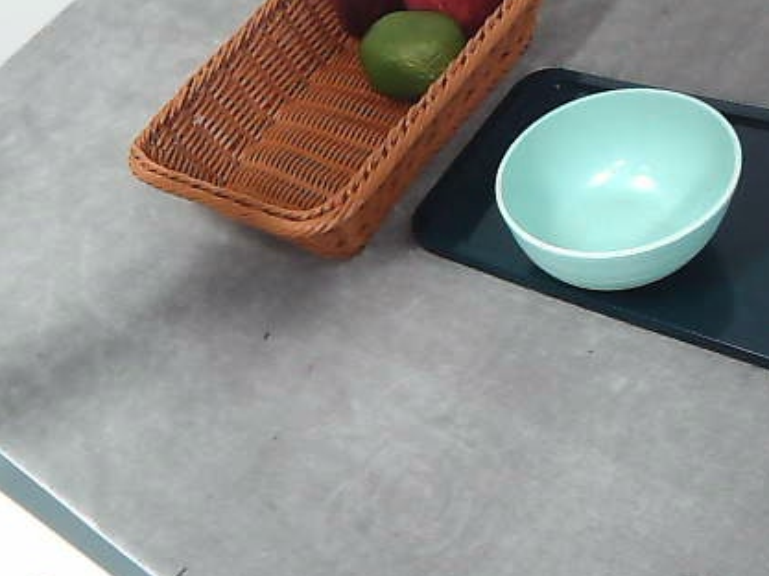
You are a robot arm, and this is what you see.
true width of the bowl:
12.1 centimeters
